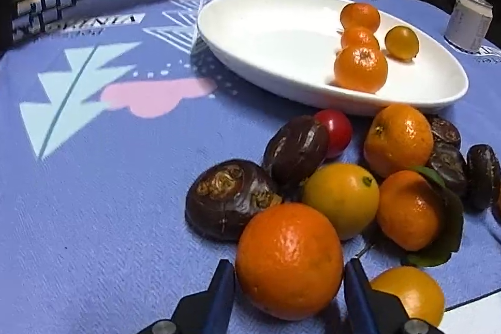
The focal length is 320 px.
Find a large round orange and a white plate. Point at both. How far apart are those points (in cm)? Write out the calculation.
Large round orange: at (290, 259), depth ≈ 10.4 cm
White plate: at (279, 39), depth ≈ 29.3 cm
Difference across the image ≈ 17.1 cm
Depth difference = 29.3 − 10.4 = 18.9 cm
Distance = √(difference across the image² + depth difference²) = √(17.1² + 18.9²) = 25.5 cm
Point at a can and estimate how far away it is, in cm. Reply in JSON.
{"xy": [471, 16], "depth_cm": 37.6}
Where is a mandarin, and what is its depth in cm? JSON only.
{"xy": [411, 210], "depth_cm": 13.8}
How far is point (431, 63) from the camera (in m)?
0.300
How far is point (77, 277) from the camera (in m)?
0.119
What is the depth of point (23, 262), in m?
0.114
